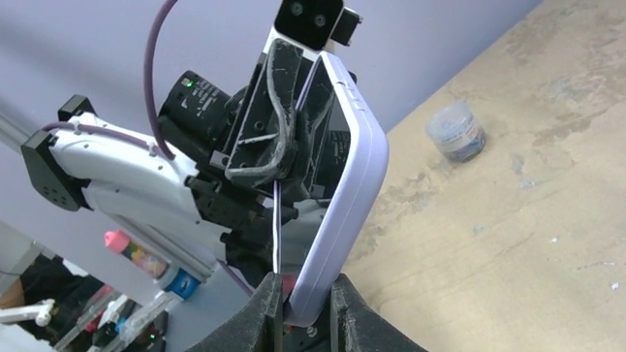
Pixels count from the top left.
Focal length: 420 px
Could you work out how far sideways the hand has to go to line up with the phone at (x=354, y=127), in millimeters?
Just about 14 mm to the right.

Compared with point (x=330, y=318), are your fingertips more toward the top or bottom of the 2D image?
The fingertips are nearer the top of the 2D image than point (x=330, y=318).

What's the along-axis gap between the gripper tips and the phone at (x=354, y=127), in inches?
Approx. 0.8 in.

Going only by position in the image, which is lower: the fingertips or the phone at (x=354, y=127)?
In the image, the fingertips appear lower than the phone at (x=354, y=127).

